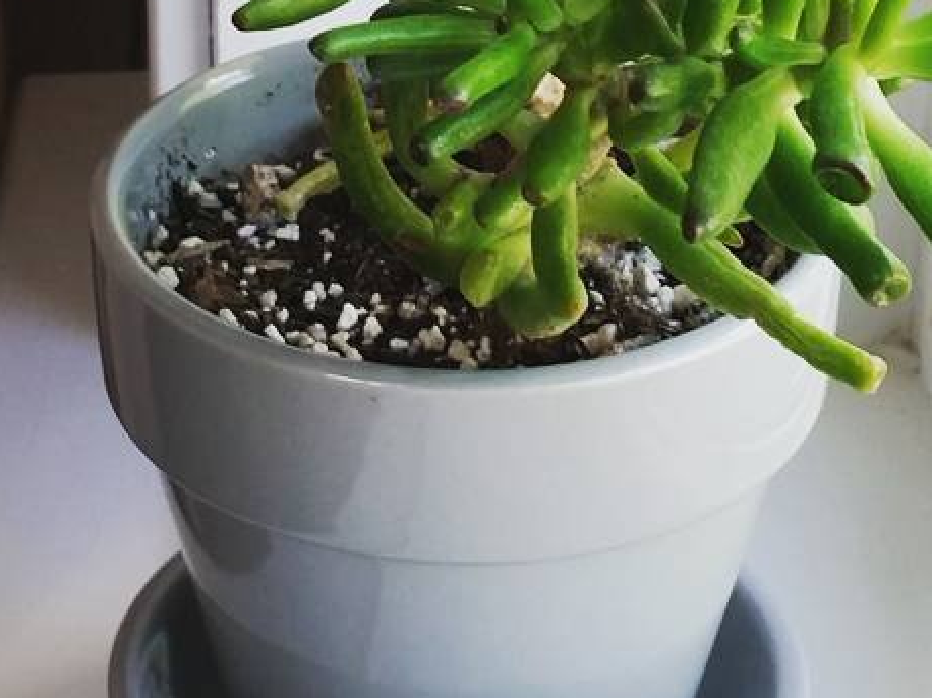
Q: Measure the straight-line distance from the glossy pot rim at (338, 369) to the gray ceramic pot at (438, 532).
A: About 3.2cm
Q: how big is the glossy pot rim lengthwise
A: About 12.0cm
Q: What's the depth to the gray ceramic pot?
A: About 63.5cm
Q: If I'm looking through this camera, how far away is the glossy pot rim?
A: About 63.0cm
